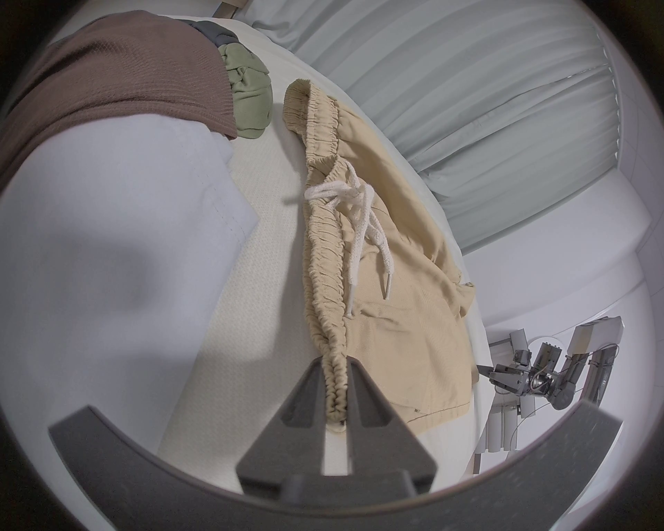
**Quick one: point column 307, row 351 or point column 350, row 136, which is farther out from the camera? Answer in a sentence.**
Point column 350, row 136 is more distant.

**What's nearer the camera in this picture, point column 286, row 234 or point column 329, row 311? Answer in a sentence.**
Point column 329, row 311 is closer.

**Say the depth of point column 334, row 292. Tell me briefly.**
Looks like 10.3 cm.

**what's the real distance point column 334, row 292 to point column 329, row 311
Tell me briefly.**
Roughly 1.3 cm in a straight line.

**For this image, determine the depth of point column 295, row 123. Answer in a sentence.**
It's about 17.0 cm away.

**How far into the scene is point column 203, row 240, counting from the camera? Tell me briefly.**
6.7 cm, roughly.

